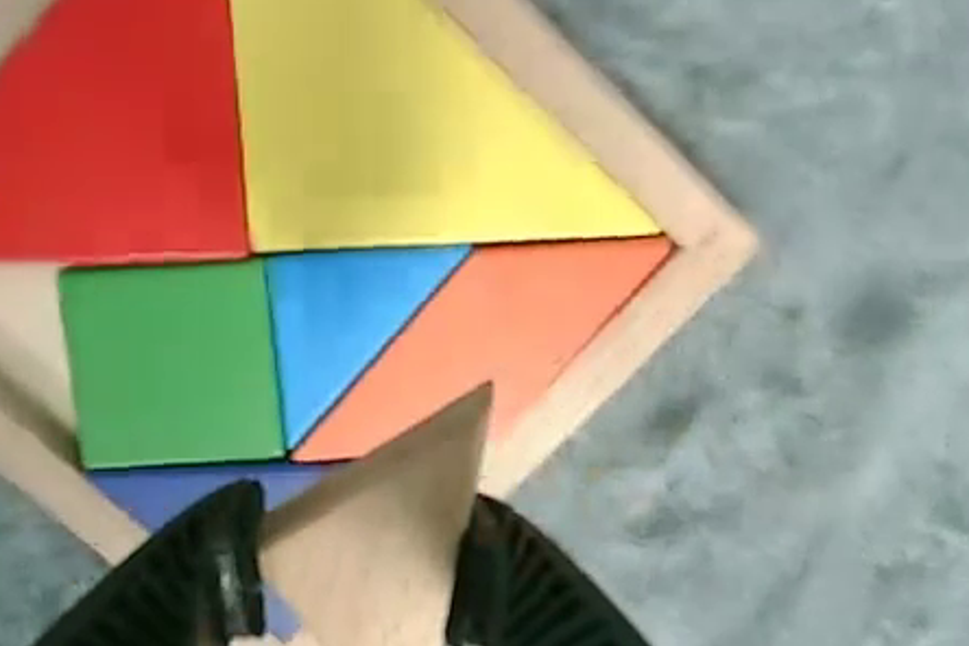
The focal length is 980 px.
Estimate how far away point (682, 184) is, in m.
0.165
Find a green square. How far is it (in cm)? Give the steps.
Pixel: (171, 359)
Opposite edges: (74, 369), (274, 358)
Apparent span = √((274 - 74)² + (369 - 358)²) = 200 px
Real span ≈ 3.5 cm
Distance from the camera = focal length × real span / apparent span = 980 × 3.5 / 200 = 17.1 cm
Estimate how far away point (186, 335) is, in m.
0.170
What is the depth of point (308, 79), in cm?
16.0
